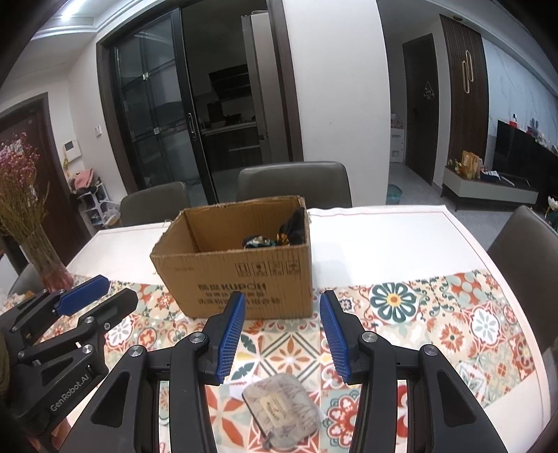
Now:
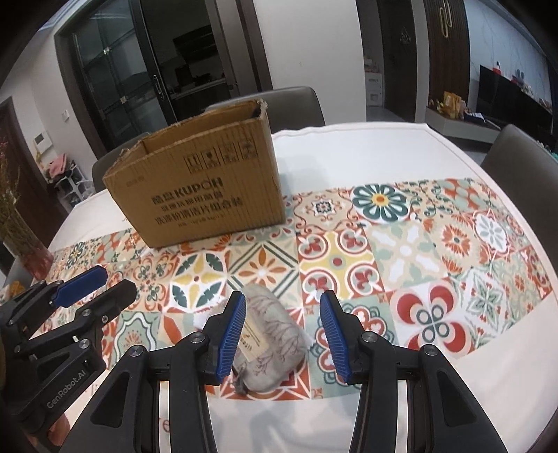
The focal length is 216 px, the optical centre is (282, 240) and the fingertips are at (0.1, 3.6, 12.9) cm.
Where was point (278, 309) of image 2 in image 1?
[303, 395]
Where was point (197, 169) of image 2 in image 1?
[245, 274]
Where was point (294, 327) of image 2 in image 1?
[313, 408]
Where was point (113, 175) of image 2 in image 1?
[162, 257]
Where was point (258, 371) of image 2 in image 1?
[282, 435]
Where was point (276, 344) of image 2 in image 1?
[299, 419]
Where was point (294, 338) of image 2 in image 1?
[313, 416]
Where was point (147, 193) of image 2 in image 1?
[194, 280]
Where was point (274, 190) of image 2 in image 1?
[308, 295]
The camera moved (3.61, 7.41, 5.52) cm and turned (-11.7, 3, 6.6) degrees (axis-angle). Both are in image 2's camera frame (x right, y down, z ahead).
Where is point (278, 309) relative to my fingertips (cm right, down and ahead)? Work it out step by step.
Same point in image 1: (303, 395)
Lens distortion: too large to triangulate
Depth ≈ 18.7 cm
Right of the camera ≈ -0.4 cm
Down from the camera ≈ 6.3 cm
Offset = (right, down, depth) − fingertips = (-0.4, 6.3, 18.7) − (0.1, 3.6, 12.9) = (-0.5, 2.7, 5.8) cm
Between the fingers? no
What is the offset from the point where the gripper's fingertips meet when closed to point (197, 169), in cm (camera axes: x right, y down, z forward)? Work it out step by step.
Same point in image 1: (245, 274)
Lens distortion: too large to triangulate
Depth ≈ 22.0 cm
Right of the camera ≈ -9.6 cm
Down from the camera ≈ -8.0 cm
Offset = (right, down, depth) − fingertips = (-9.6, -8.0, 22.0) − (0.1, 3.6, 12.9) = (-9.7, -11.6, 9.1) cm
Between the fingers? no
